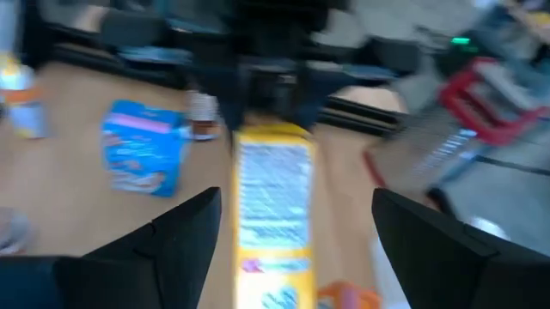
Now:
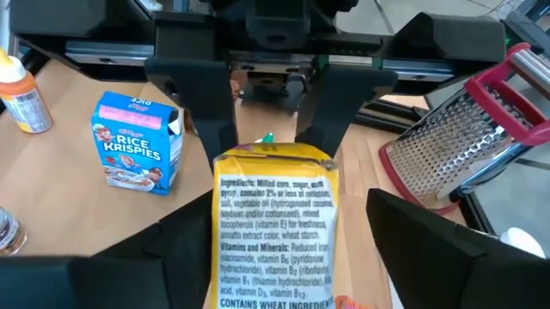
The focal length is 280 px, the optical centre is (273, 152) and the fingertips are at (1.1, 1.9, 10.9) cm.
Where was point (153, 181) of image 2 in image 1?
[157, 183]
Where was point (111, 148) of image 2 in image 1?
[119, 153]
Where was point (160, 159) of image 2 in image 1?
[165, 162]
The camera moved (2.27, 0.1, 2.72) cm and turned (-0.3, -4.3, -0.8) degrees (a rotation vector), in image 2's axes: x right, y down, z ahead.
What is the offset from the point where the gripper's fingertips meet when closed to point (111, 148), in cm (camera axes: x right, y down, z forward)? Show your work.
Same point in image 1: (119, 153)
Lens distortion: small
Without the rotation = (119, 153) rotated by (0.3, 4.3, 0.8) degrees = (145, 150)
Shift in x = 145 - 111 = 34 px
Pixels from centre = 145 - 273 = -128 px
Depth = (focal length · move right - pixels from centre · move ahead) / shift = (280 · 2.27 - (-128) · 2.72) / 34 = (635.6 - (-348.16)) / 34 = 983.76 / 34 = 28.9 cm
Right of the camera ≈ -16.9 cm
Down from the camera ≈ -0.5 cm
Offset = (right, down, depth) - fingertips = (-16.9, -0.5, 28.9) - (1.1, 1.9, 10.9) = (-18.0, -2.4, 18.0) cm
Would closing now pinch that exact spot? no
